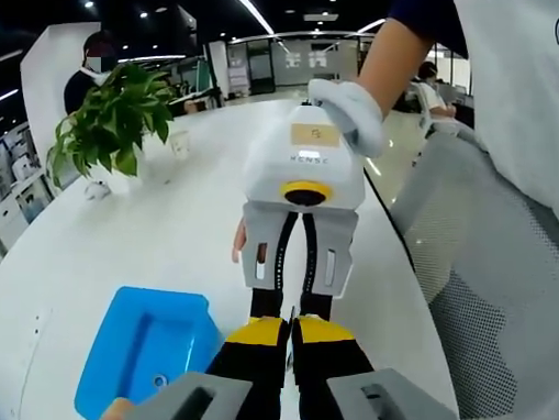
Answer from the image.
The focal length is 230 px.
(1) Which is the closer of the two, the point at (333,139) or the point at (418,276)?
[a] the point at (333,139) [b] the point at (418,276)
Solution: [a]
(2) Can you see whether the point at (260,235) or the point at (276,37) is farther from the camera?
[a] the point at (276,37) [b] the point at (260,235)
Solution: [a]
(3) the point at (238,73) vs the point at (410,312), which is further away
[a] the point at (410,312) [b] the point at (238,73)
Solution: [b]
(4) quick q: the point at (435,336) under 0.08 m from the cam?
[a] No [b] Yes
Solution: [a]
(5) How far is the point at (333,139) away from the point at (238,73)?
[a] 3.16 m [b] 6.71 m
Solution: [b]
